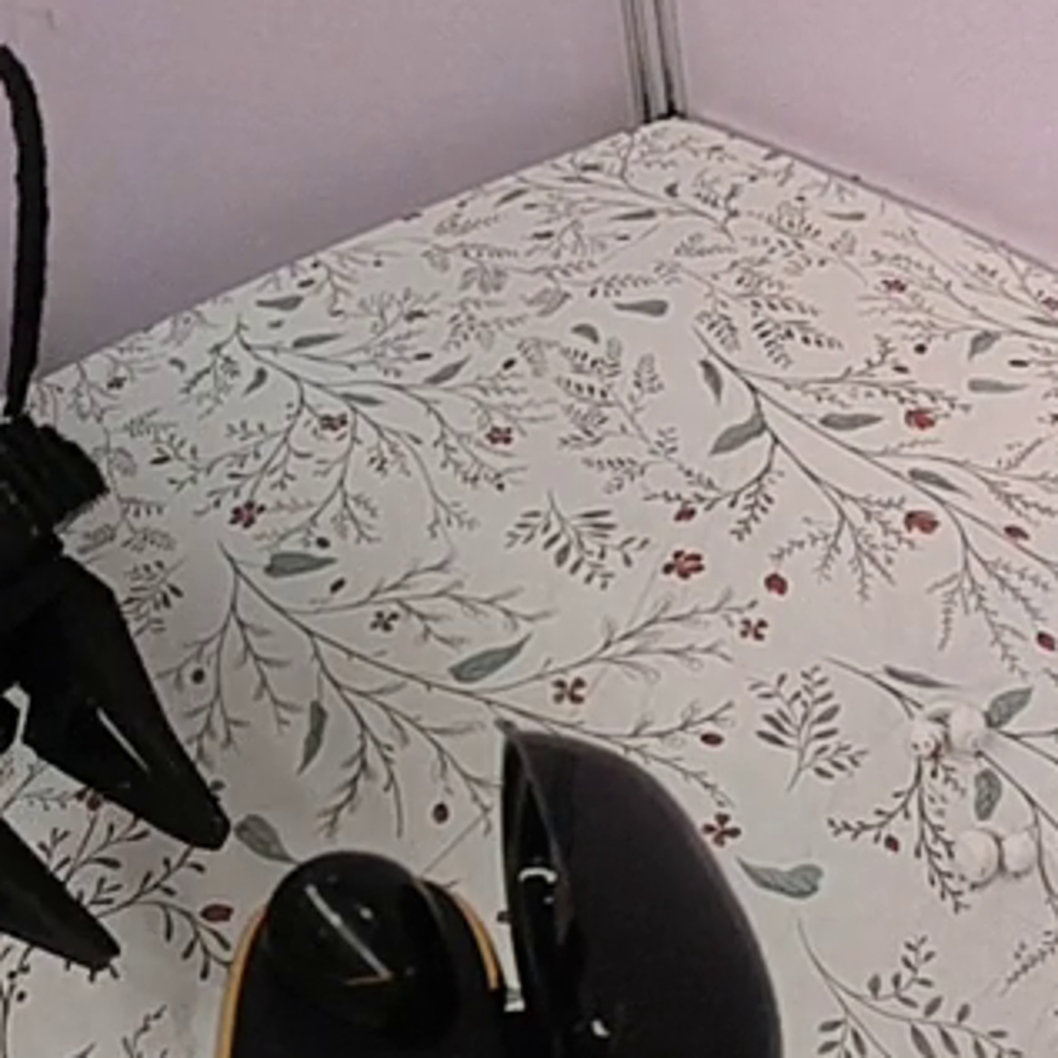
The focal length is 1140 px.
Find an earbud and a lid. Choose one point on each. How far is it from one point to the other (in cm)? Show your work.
Earbud: at (352, 929), depth ≈ 8.9 cm
Lid: at (649, 1029), depth ≈ 7.3 cm
Gap across the image ≈ 2.1 cm
Depth gap = 8.9 − 7.3 = 1.6 cm
Straight-line distance = √(gap across the image² + depth gap²) = √(2.1² + 1.6²) = 2.6 cm
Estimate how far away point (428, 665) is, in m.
0.44
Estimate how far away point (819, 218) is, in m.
0.63
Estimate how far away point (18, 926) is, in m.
0.28
